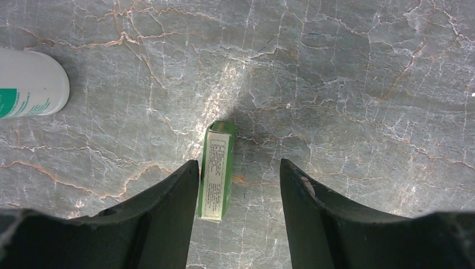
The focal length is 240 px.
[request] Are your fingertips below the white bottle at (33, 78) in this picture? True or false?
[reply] true
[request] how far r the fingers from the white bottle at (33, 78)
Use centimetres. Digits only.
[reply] 14.1
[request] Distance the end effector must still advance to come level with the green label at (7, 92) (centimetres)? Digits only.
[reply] 2.6
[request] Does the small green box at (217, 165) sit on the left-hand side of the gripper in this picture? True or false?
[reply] true
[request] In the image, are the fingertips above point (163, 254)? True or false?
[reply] true
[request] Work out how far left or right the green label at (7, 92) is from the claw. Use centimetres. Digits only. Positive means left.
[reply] 13.1
